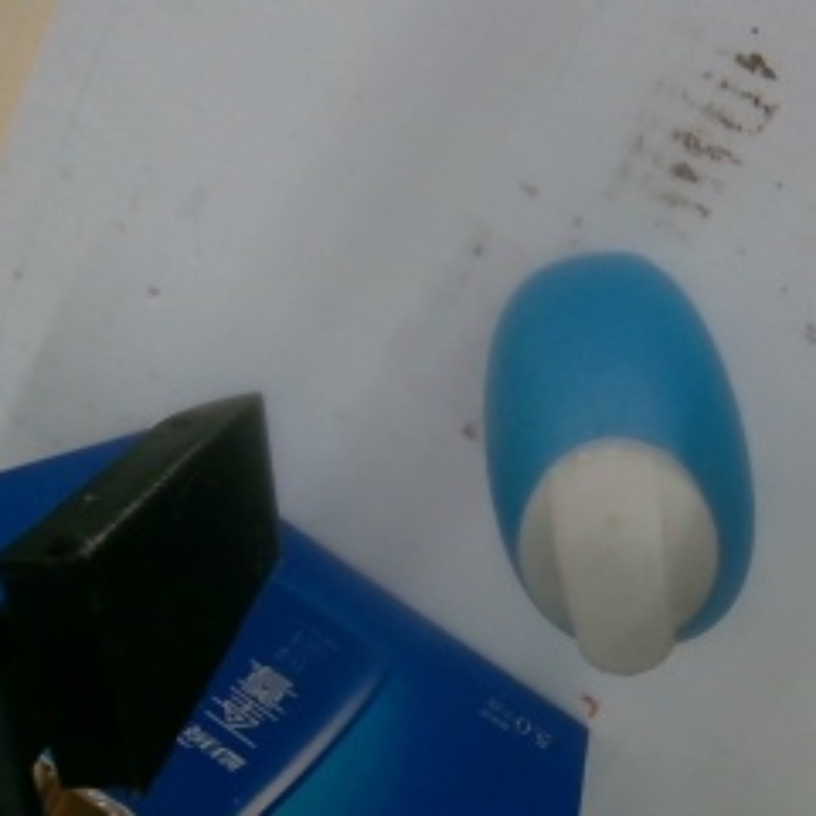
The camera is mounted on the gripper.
- the white cap grip opening (millimetres): 33
- direct distance the white cap seen at x=617, y=528–the bottle seen at x=617, y=457 (millimetres): 15
- the white cap depth estimate (millimetres): 114
